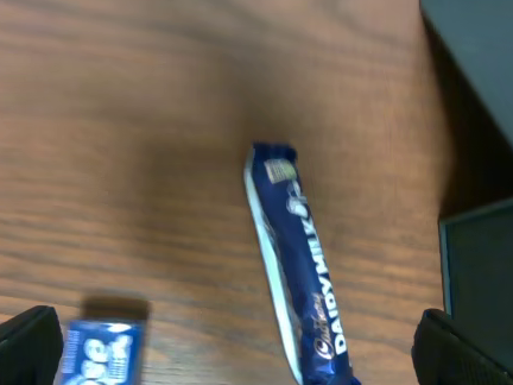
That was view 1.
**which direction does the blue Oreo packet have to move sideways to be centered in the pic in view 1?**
right

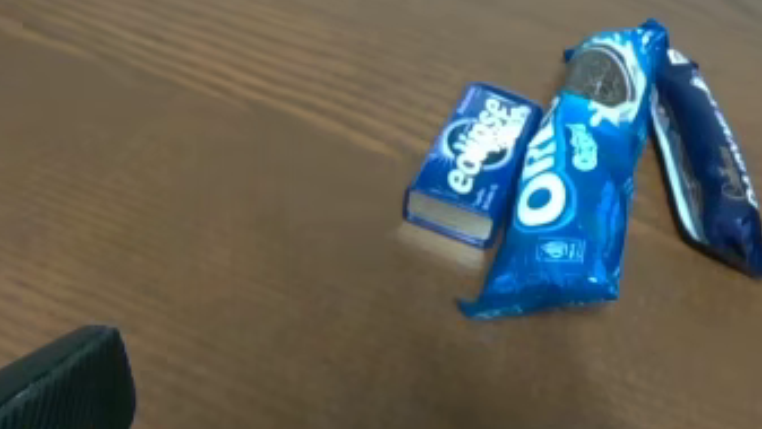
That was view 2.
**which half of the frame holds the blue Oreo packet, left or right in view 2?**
right

